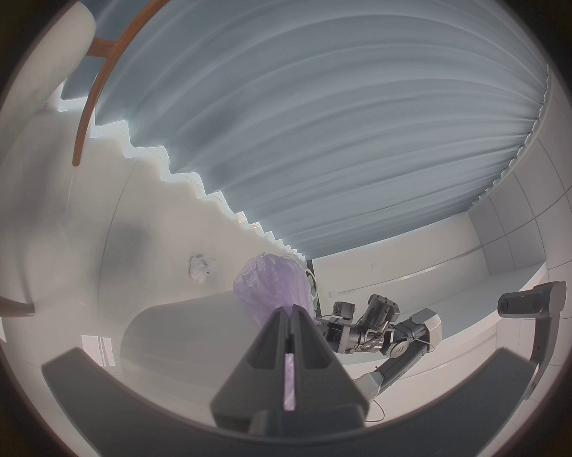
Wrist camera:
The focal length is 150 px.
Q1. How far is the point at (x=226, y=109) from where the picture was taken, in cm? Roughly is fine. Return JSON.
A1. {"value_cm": 40}

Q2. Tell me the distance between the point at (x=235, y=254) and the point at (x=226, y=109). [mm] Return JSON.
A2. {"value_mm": 735}

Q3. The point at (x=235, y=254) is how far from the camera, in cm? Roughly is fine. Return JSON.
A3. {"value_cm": 89}

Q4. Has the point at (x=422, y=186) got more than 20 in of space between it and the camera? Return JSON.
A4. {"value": true}

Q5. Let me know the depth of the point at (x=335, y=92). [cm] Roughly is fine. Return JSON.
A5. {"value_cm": 34}

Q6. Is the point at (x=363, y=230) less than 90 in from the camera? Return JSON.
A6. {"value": true}

